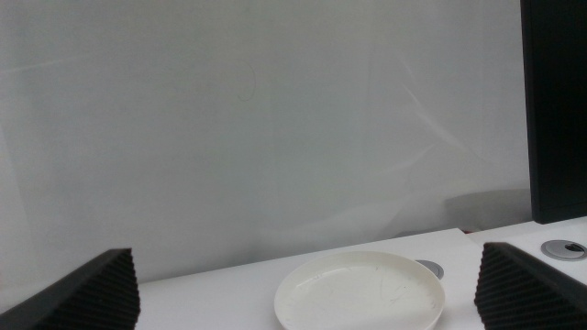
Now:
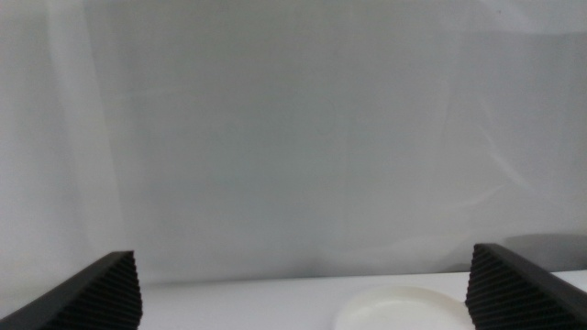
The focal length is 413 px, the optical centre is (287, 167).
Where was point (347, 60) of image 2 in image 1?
[261, 18]
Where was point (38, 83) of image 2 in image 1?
out of view
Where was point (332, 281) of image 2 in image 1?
[272, 262]
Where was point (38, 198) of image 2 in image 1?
out of view
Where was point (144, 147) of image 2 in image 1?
[44, 128]
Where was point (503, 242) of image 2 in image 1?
[442, 204]
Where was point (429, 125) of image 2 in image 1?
[354, 84]
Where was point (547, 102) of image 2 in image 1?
[464, 54]
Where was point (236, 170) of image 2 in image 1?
[154, 147]
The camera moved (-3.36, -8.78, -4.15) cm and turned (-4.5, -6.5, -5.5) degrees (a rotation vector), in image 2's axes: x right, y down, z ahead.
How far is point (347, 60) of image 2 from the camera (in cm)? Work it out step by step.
Same point in image 1: (261, 18)
Lens distortion: small
With the camera's turn undone = (261, 18) rotated by (4.5, 6.5, 5.5) degrees = (324, -20)
Parallax in y = -20 − 60 = -80 px
Pixels from centre = -20 − 167 = -187 px
Depth = (focal length × move down − pixels from centre × move ahead) ÷ parallax = (413 × (-8.78) − (-187) × (-4.15)) ÷ (-80) = (-3626.14 − 776.05) ÷ (-80) = -4402.19 ÷ (-80) = 55.0 cm
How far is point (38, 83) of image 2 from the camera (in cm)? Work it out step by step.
Same point in image 1: out of view, so can't triangulate
Estimated depth ≈ 54.5 cm
